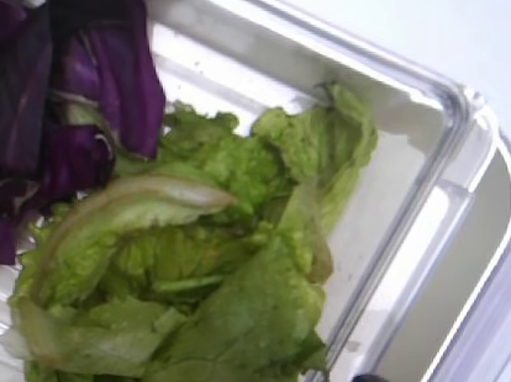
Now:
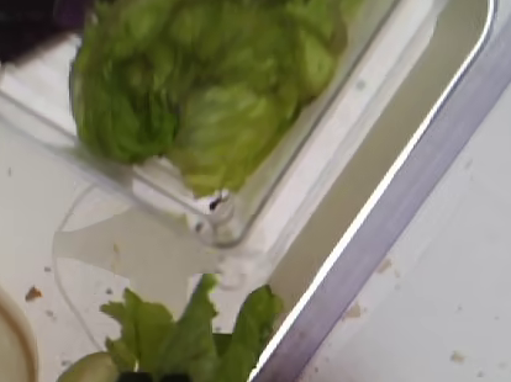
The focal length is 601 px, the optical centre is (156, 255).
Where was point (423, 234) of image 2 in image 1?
out of view
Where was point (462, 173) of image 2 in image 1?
[502, 369]
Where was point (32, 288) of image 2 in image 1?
out of view
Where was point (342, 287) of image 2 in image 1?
out of view
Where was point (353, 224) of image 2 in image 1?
out of view
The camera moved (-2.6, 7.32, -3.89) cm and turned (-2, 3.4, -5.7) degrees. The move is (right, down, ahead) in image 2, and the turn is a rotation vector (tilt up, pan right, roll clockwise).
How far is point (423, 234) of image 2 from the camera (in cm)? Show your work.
In image 1: out of view, so can't triangulate
Depth by eye ≈ 24.7 cm
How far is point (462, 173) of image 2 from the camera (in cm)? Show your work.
In image 1: (502, 369)
Lens distortion: small
Corrected for the turn = (502, 369) rotated by (2, -3.4, 5.7) degrees = (443, 375)
Shift in y = 375 − 173 = 202 px
Pixels from centre = 375 − 255 = 120 px
Depth = (focal length × move down − pixels from centre × move ahead) ÷ shift = (601 × 7.32 − 120 × (-3.89)) ÷ 202 = (4399.32 − (-466.8)) ÷ 202 = 4866.12 ÷ 202 = 24.1 cm
